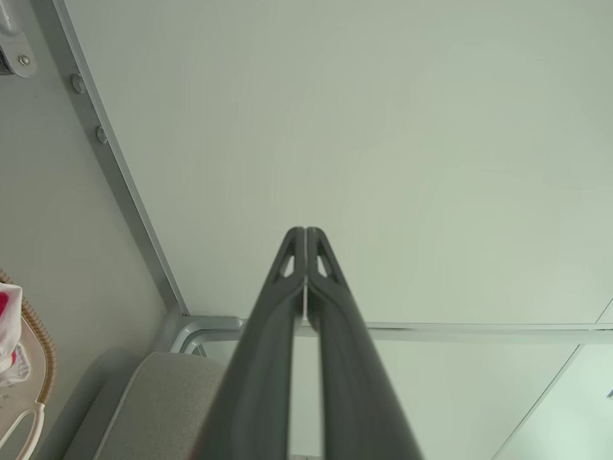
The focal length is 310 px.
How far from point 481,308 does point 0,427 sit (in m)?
0.947

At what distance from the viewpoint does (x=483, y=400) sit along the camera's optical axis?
1093 millimetres

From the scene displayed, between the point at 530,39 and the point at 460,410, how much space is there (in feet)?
3.943

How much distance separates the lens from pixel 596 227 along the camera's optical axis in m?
0.629

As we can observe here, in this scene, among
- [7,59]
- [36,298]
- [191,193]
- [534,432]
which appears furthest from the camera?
[534,432]

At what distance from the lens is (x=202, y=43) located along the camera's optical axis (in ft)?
1.603

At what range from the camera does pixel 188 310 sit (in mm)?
918

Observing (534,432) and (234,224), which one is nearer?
(234,224)

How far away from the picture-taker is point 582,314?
31.19 inches

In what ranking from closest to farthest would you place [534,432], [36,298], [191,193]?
[36,298]
[191,193]
[534,432]

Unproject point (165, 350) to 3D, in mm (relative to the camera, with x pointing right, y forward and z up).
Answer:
(-411, 901, -351)

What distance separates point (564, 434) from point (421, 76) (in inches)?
57.12

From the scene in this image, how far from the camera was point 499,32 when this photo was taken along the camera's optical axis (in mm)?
444

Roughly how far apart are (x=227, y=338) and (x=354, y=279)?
17.78 inches

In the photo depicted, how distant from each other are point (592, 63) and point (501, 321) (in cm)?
63.4

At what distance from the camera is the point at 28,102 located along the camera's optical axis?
488 mm

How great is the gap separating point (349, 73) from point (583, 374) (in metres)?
1.147

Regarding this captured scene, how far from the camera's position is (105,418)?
0.557 metres

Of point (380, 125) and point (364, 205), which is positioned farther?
point (364, 205)

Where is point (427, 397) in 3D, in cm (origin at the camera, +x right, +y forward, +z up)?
(43.0, 111.9, -59.1)

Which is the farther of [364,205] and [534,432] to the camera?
[534,432]

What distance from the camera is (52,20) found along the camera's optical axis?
0.524 meters

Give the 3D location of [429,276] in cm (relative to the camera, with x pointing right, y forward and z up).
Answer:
(30.0, 76.7, -11.3)
